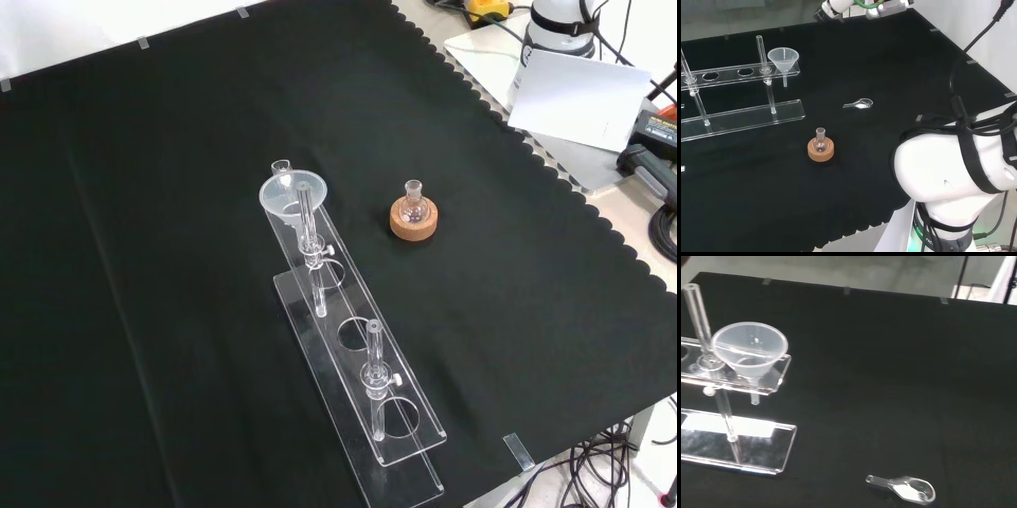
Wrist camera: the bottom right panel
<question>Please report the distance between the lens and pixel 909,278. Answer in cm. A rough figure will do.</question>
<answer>128 cm.</answer>
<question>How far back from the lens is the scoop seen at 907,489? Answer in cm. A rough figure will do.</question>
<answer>50 cm.</answer>
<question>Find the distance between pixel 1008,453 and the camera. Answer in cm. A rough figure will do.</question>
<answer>58 cm.</answer>
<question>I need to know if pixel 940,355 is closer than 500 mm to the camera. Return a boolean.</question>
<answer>False</answer>
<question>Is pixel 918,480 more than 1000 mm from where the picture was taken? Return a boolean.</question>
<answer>False</answer>
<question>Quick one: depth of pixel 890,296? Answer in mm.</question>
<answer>979 mm.</answer>
